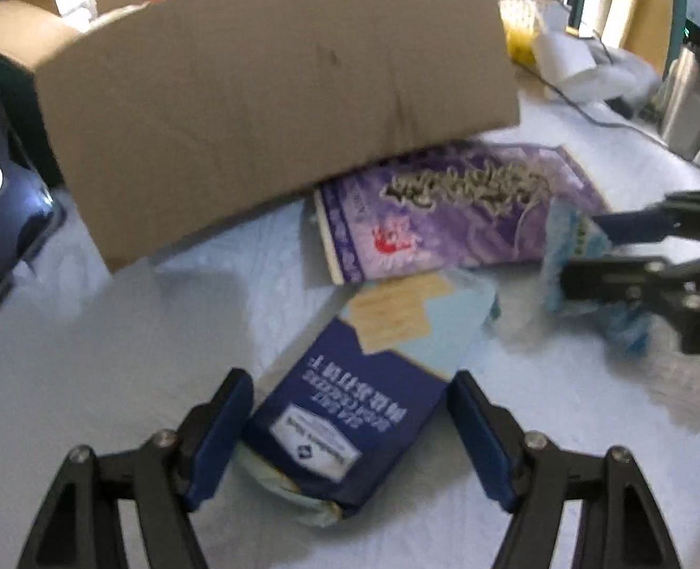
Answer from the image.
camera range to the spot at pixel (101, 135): 9.1cm
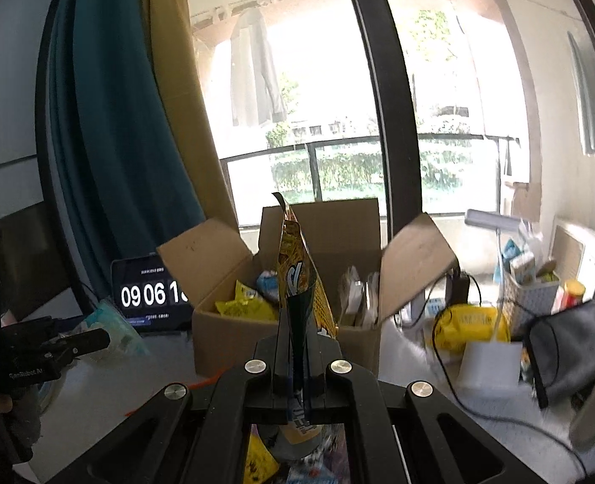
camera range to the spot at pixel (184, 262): 40.3cm
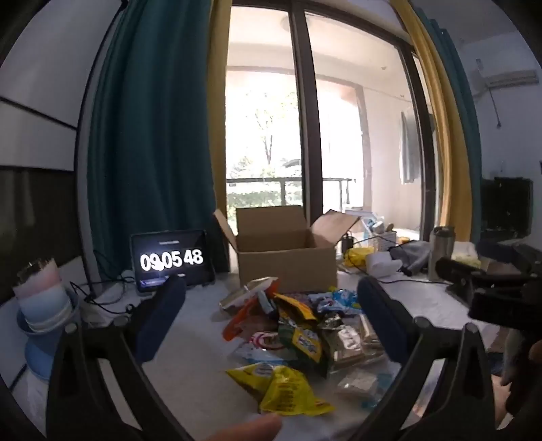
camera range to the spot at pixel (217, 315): 44.9cm
